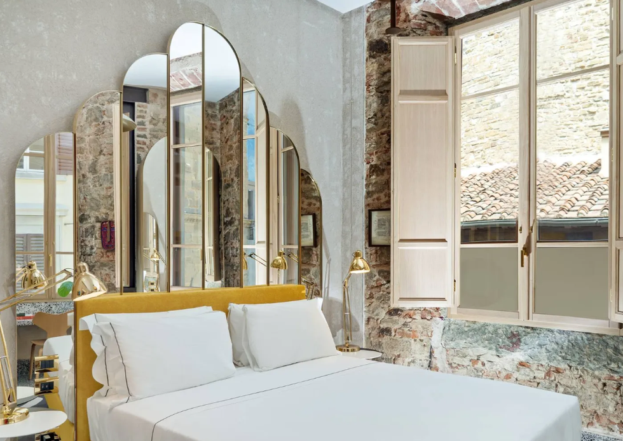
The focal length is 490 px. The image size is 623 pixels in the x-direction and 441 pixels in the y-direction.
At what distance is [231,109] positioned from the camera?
3.37m

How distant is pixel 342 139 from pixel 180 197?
6.06 ft

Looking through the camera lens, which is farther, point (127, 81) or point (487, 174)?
point (487, 174)

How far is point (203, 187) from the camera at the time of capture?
3186mm

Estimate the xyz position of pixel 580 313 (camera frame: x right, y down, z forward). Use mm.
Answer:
(1862, 644, 3363)

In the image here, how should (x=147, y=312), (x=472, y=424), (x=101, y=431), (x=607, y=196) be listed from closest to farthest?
(x=472, y=424) → (x=101, y=431) → (x=147, y=312) → (x=607, y=196)

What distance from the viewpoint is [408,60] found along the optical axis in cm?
393

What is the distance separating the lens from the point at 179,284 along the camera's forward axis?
120 inches

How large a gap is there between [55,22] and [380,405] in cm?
255

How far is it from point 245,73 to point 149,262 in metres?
1.58

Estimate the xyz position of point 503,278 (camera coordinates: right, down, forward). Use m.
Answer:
(1.48, 0.45, 3.75)

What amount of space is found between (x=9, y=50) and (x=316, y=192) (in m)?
2.35

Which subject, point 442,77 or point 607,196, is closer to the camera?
point 607,196

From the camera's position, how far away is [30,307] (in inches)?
94.1

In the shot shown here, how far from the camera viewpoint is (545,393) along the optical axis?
2410mm

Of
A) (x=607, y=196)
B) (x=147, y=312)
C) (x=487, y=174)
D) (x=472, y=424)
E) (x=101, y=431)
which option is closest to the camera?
(x=472, y=424)

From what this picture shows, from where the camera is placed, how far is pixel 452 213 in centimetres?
391

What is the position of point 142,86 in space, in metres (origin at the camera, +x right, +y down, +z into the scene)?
(-1.01, -0.80, 2.89)

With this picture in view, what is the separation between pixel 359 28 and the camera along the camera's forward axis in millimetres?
4324

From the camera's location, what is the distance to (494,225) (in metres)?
3.81

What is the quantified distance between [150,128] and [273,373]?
163cm

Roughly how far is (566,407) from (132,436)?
193cm

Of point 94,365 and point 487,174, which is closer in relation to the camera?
point 94,365
